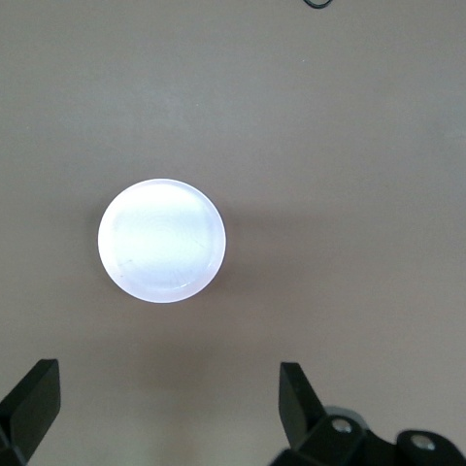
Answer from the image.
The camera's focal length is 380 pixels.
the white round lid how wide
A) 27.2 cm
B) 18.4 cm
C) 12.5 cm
B) 18.4 cm
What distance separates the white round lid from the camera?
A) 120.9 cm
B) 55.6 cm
B) 55.6 cm
